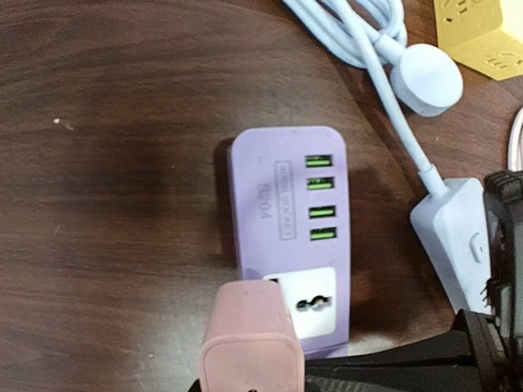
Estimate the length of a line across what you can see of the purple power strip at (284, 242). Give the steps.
True size: about 5.0 cm
Edge pixels: (236, 244), (348, 240)
Size in the image = sqrt((348 - 236)^2 + (244 - 240)^2) = 112 px
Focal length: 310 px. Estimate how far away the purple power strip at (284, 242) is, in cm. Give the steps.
Depth = focal length * true size / size in the image = 310 * 5.0 / 112 = 13.8 cm
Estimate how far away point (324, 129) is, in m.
0.12
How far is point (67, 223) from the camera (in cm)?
14.7
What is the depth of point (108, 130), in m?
0.14
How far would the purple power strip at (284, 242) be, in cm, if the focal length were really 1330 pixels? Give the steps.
Depth = focal length * true size / size in the image = 1330 * 5.0 / 112 = 59.4 cm
